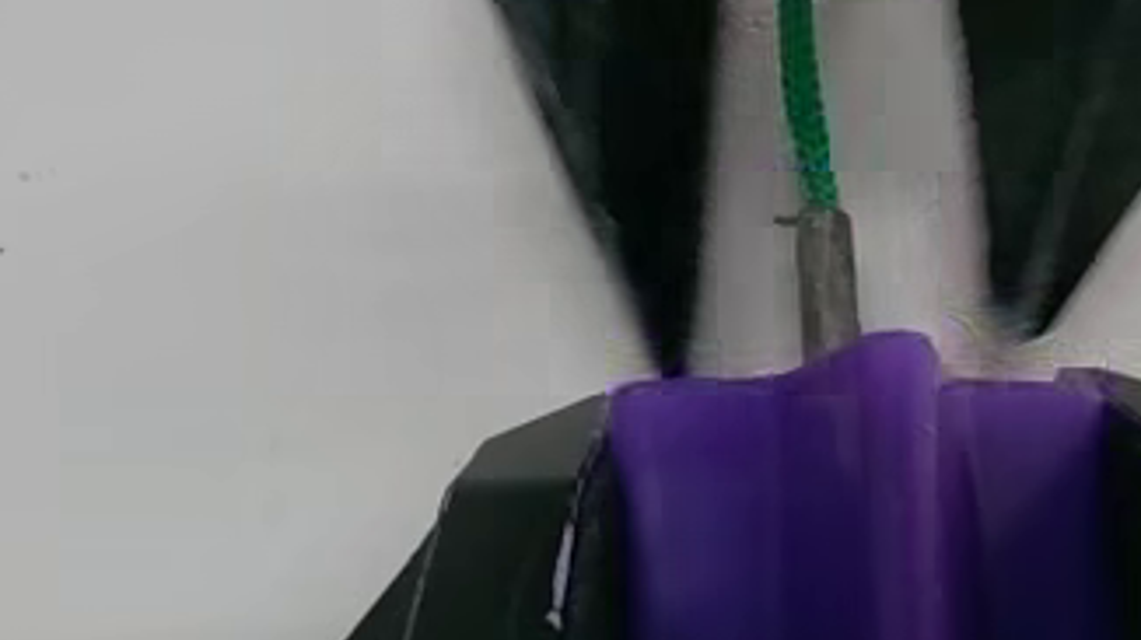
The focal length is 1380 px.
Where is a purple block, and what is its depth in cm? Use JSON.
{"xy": [866, 599], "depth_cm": 8.1}
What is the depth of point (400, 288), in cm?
10.6
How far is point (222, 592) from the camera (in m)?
0.10
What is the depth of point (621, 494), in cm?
8.5
